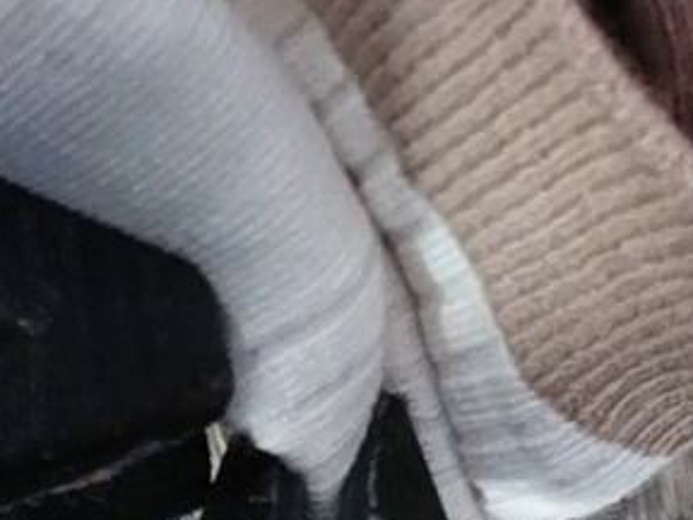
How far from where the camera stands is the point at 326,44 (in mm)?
67

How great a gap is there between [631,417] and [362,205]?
0.03m

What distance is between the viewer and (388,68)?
67 mm

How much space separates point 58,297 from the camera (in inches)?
2.42

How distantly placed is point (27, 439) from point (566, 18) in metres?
0.05

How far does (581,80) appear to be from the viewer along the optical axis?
58 mm

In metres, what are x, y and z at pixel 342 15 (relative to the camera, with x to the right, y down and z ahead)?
(0.000, -0.020, 0.066)

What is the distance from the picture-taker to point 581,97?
0.06 meters

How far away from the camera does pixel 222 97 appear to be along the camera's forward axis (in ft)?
0.21

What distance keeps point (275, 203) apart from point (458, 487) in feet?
0.12

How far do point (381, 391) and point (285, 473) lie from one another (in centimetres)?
1.5

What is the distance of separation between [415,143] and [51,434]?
1.48 inches

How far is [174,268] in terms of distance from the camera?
0.226 feet

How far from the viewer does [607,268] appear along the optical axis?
6.4 cm

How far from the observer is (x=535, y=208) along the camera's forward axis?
0.07 metres

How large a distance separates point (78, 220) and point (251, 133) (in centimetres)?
1.7

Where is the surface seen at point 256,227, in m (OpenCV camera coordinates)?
(-0.007, -0.003, 0.068)

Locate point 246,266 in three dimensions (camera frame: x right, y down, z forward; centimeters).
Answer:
(-0.8, 0.1, 6.9)
